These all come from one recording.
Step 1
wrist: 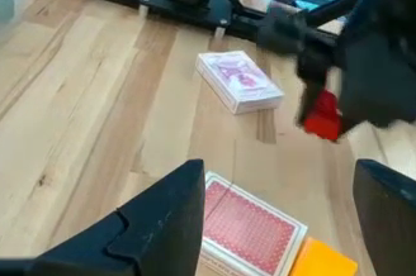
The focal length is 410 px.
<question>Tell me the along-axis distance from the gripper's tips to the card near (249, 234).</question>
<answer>About 15.4 centimeters, forward only.</answer>
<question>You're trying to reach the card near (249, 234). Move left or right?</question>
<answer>I'd say left.</answer>
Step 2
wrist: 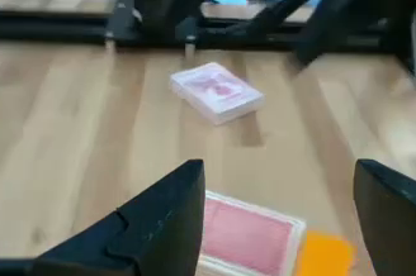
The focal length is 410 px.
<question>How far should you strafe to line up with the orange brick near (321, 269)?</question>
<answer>3.6 centimeters to the right or so.</answer>
